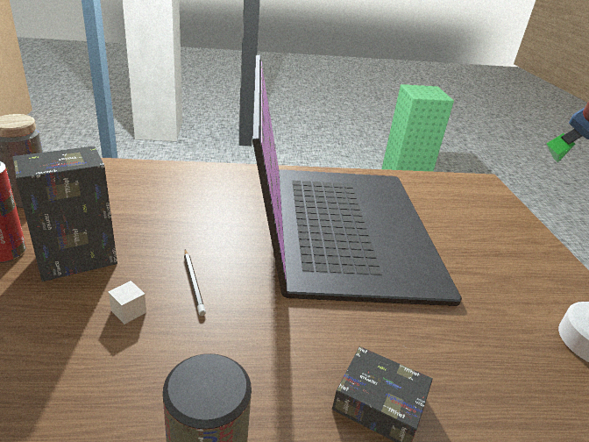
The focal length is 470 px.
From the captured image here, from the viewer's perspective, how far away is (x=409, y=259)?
69.7 cm

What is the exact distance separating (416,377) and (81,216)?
43.3cm

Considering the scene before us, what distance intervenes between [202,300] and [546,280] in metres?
0.50

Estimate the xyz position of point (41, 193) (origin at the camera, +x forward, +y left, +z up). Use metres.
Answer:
(0.531, 0.296, 0.032)

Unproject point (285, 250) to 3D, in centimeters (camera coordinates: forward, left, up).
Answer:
(68.3, 1.4, -4.3)

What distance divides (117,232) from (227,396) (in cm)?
43.3

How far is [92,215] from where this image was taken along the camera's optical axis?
1.896ft

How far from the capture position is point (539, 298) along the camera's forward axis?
672mm

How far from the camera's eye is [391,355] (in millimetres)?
553

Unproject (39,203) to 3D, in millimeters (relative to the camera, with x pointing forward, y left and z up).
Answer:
(535, 301, 20)

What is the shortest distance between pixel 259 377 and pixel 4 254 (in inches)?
15.05

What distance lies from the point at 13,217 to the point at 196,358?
388 mm

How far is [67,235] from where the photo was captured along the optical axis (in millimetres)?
574

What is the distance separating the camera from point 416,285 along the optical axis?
2.125ft

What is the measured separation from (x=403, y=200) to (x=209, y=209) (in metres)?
0.34

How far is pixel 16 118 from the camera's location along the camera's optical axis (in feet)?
2.23

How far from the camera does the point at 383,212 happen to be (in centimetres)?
80.3

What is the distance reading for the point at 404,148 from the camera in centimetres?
248.1
